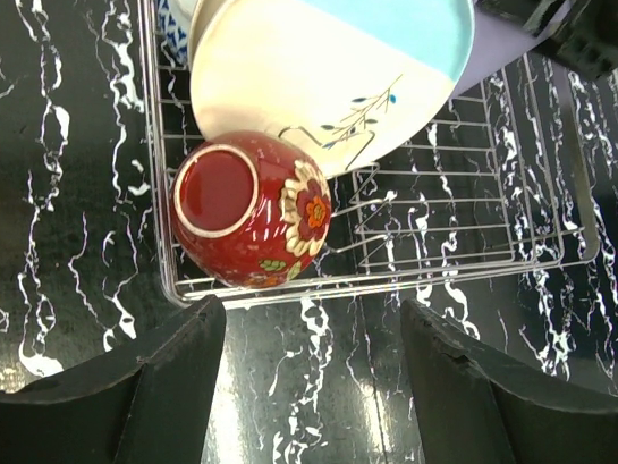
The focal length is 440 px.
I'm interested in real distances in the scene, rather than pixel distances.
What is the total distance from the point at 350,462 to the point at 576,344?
0.336m

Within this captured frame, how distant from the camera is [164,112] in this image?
15.33 inches

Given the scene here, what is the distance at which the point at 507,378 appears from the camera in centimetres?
8.0

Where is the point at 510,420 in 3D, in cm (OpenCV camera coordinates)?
(3.1, 2.9, 6.6)

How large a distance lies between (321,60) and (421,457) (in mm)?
372

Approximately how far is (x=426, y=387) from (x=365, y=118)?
0.291 m

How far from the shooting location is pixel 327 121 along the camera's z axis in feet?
1.191

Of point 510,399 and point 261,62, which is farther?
point 261,62

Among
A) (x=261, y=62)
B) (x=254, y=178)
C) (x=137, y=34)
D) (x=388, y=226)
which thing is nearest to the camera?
(x=254, y=178)

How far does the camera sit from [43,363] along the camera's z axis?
1.043 ft

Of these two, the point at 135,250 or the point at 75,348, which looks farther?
the point at 135,250

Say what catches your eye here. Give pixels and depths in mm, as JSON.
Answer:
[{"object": "blue-white patterned bowl", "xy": [169, 10], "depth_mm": 328}, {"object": "black marbled desk", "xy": [58, 317], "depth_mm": 328}, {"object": "red bowl", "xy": [246, 208], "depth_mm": 268}]

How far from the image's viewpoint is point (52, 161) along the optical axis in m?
0.348

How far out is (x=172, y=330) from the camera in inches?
4.26

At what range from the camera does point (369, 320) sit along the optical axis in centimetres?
42.8

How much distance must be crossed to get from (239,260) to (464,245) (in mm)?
304

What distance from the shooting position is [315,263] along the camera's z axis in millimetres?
418

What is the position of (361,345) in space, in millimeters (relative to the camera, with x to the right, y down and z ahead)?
(50, 109, 419)
